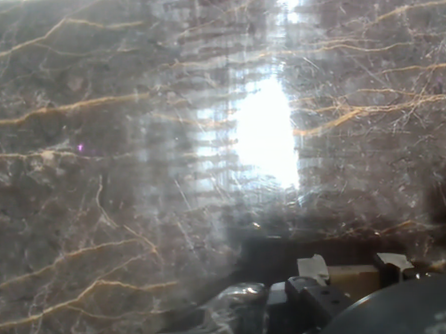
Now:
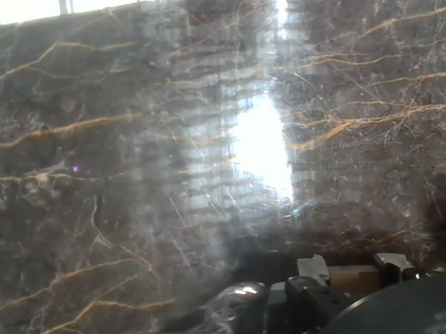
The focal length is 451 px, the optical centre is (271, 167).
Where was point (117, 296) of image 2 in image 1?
[120, 276]
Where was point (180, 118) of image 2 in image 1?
[187, 100]
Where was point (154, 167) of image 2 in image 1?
[160, 149]
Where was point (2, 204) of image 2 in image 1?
[7, 180]
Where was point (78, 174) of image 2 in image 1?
[83, 153]
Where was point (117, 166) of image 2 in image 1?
[123, 146]
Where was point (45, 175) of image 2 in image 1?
[51, 153]
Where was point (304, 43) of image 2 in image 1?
[314, 27]
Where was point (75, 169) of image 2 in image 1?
[80, 148]
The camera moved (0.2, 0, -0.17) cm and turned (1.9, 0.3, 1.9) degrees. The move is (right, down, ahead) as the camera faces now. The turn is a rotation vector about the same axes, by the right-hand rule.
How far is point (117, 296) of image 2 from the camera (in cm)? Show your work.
Match in image 1: (120, 276)
Lens distortion: small
With the camera's turn undone = (120, 276) rotated by (-1.9, -0.3, -1.9) degrees = (120, 297)
Shift in x = 120 − 117 = 3 px, too small to triangulate
Depth ≈ 25.0 cm
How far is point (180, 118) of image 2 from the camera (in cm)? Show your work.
Match in image 1: (187, 100)
Lens distortion: small
With the camera's turn undone = (187, 100) rotated by (-1.9, -0.3, -1.9) degrees = (183, 118)
Shift in x = 183 − 180 = 3 px, too small to triangulate
Depth ≈ 25.7 cm
